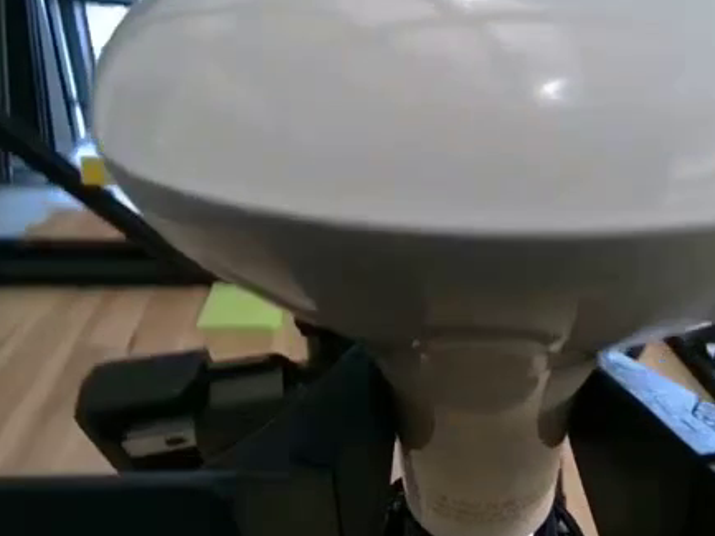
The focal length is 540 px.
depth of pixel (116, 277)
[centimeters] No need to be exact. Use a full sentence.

Measured from the camera, pixel (116, 277) is 58cm away.

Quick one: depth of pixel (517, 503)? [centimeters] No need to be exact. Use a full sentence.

The distance from the camera to pixel (517, 503) is 9cm.

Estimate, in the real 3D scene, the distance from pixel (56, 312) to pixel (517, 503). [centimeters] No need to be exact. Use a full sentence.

distance from pixel (56, 312) to pixel (517, 503) is roughly 54cm

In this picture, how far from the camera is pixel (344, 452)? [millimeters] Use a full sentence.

Seen from the camera, pixel (344, 452) lies at a depth of 65mm.

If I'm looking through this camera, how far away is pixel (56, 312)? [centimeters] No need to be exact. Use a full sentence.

Pixel (56, 312) has a depth from the camera of 54cm.

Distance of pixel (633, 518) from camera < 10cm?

Yes

